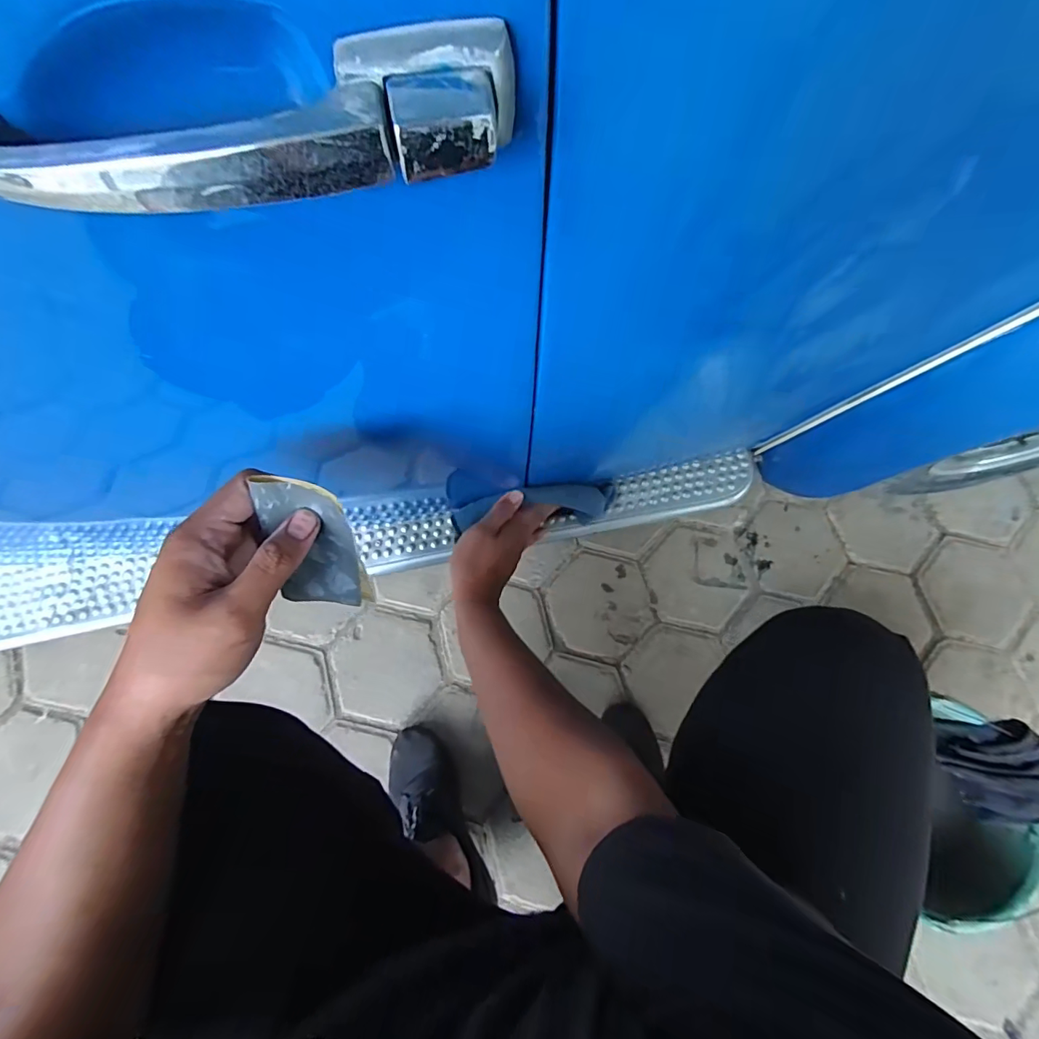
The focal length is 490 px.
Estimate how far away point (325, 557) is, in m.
0.34
